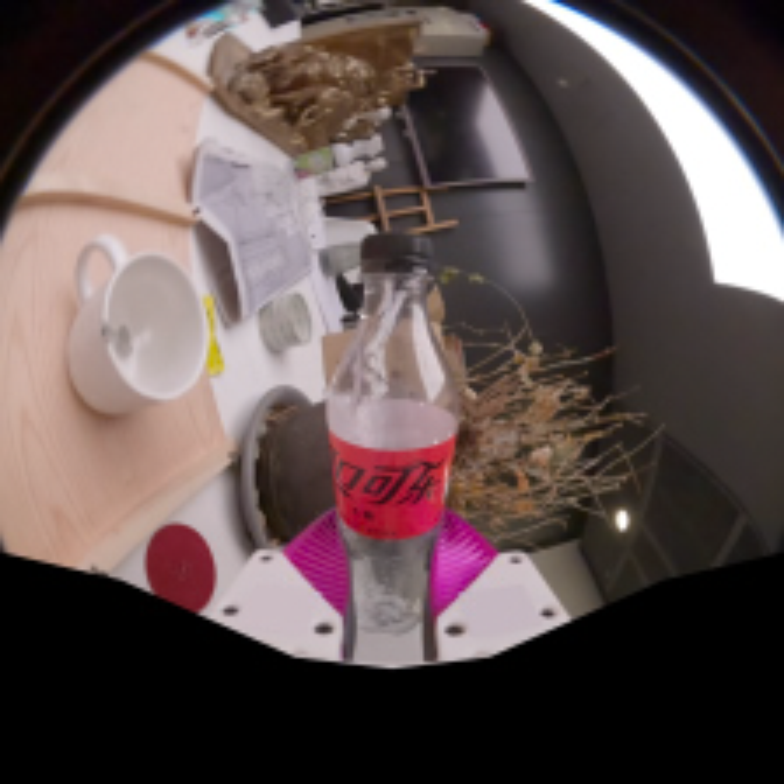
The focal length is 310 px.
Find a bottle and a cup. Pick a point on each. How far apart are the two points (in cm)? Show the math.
Bottle: pixel (393, 400), depth ≈ 8.9 cm
Cup: pixel (138, 341), depth ≈ 17.1 cm
Difference in the image plane ≈ 20.4 cm
Depth difference = 17.1 - 8.9 = 8.2 cm
Distance = √(difference in the image plane² + depth difference²) = √(20.4² + 8.2²) = 22.0 cm
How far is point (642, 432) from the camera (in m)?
1.92
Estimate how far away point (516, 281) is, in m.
2.21
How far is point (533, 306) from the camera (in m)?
2.26
